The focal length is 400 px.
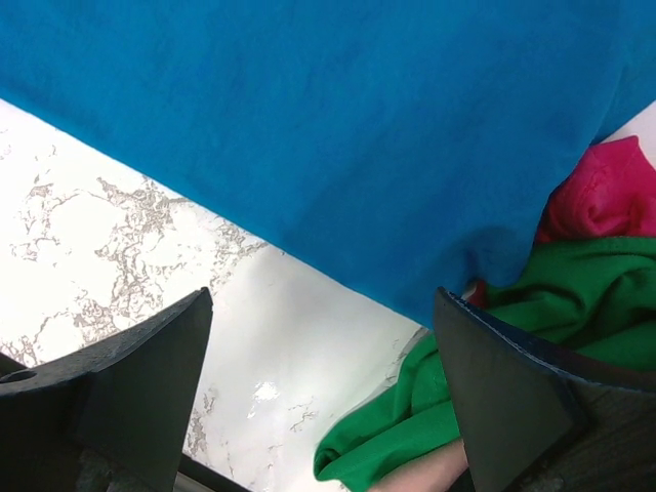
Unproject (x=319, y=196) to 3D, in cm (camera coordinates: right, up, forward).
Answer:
(-0.3, 2.1, 17.0)

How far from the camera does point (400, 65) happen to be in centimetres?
15.2

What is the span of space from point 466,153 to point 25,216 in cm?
19.1

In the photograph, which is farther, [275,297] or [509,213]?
[275,297]

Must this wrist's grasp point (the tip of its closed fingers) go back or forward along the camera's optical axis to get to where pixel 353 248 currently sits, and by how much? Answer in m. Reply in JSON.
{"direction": "forward", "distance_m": 0.030}

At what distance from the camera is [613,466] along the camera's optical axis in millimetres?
60

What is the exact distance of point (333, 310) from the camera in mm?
198

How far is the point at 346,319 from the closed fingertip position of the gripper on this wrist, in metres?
0.06

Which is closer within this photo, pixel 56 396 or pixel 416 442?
pixel 56 396

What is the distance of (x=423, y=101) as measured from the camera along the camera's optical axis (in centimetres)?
15.7

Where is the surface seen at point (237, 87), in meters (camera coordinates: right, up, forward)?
(-0.034, 0.061, 0.154)

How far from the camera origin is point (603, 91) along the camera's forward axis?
14.3 cm

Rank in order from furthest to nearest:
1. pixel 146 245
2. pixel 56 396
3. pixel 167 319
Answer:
1. pixel 146 245
2. pixel 167 319
3. pixel 56 396

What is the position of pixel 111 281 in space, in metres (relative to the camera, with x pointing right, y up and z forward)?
(-0.101, -0.016, 0.187)

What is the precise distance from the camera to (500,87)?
155 millimetres

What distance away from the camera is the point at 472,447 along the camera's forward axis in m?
0.11

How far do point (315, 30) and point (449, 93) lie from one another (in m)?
0.06

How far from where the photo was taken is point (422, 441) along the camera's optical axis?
0.612 ft

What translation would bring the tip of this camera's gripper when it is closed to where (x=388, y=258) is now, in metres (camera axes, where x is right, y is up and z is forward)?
(0.030, 0.016, 0.028)

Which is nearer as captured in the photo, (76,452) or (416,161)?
(76,452)

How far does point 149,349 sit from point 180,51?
111 millimetres

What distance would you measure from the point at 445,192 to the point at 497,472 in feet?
0.35

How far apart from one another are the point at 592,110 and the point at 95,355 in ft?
0.57

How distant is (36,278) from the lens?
18.5cm

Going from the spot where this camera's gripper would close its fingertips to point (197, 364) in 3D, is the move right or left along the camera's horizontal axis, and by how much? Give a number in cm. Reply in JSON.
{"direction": "left", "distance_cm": 4.1}

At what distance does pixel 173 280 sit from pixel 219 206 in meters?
0.04

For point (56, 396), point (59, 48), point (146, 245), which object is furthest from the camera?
point (146, 245)
